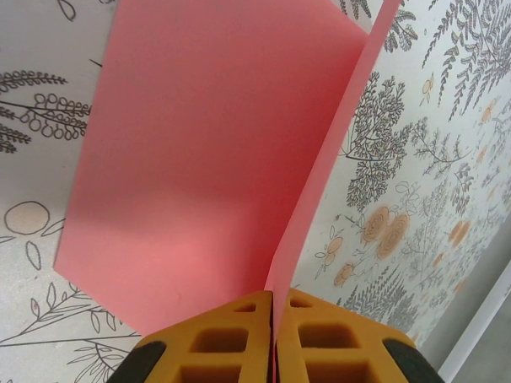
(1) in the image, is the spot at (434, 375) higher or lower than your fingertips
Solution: lower
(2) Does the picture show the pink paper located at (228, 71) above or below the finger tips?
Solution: above
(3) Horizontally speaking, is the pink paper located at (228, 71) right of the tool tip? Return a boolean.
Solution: false
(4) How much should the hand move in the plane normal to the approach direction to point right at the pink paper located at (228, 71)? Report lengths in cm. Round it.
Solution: left by 1 cm and up by 6 cm
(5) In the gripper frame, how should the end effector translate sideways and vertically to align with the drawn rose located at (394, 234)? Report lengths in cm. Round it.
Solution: right by 9 cm and down by 7 cm
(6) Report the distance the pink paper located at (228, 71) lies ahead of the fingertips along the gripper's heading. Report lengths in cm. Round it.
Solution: 3 cm
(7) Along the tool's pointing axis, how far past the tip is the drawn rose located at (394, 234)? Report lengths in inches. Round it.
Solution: 6 in
